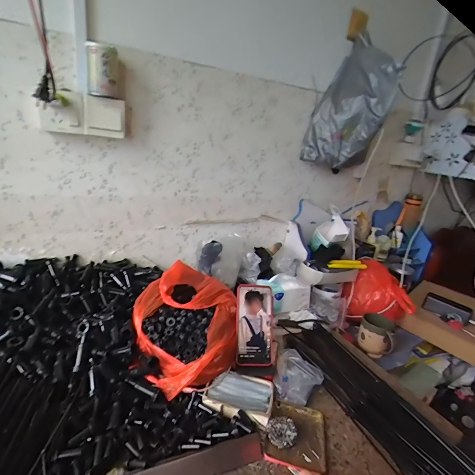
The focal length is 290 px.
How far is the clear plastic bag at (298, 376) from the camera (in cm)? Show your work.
Edges: (279, 353), (321, 383)
Actual size parallel to the image plane ~ 11.2 cm
Apparent size = sqrt((321 - 279)**2 + (383 - 353)**2) = 52 px
Distance = focal length * actual size / apparent size = 290 * 11.2 / 52 = 62.5 cm
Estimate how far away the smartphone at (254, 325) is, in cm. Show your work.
Edges: (254, 284), (254, 366)
Actual size parallel to the image plane ~ 17.5 cm
Apparent size = 366 - 284 = 82 px
Distance = focal length * actual size / apparent size = 290 * 17.5 / 82 = 61.9 cm
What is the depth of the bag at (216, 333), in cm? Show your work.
Edges: (177, 260), (177, 395)
Actual size parallel to the image plane ~ 28.8 cm
Apparent size = 395 - 260 = 135 px
Distance = focal length * actual size / apparent size = 290 * 28.8 / 135 = 61.9 cm
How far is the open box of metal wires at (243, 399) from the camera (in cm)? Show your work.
Edges: (207, 388), (271, 411)
Actual size parallel to the image plane ~ 13.3 cm
Apparent size = sqrt((271 - 207)**2 + (411 - 388)**2) = 68 px
Distance = focal length * actual size / apparent size = 290 * 13.3 / 68 = 56.7 cm
